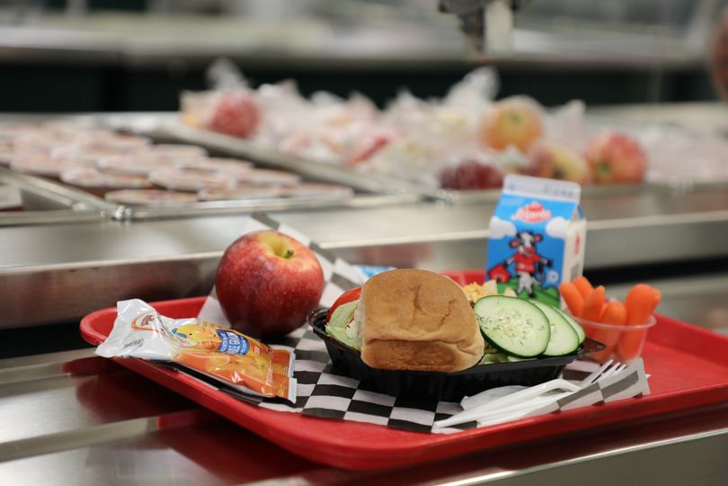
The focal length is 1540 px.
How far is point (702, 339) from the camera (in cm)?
115.6
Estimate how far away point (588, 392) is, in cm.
98.8
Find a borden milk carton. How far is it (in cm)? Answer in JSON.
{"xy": [537, 237], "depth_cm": 117.1}
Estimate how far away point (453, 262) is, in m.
1.33
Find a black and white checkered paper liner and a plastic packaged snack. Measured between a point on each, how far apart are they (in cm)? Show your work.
Black and white checkered paper liner: pixel (370, 401), depth ~ 98.8 cm
Plastic packaged snack: pixel (200, 349), depth ~ 100.1 cm
Offset in the image plane ~ 11.5 cm
Depth offset = 100.1 - 98.8 = 1.3 cm
Straight-line distance = sqrt(offset in the image plane**2 + depth offset**2) = sqrt(11.5**2 + 1.3**2) = 11.6 cm
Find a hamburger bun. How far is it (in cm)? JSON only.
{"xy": [418, 323], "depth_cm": 97.9}
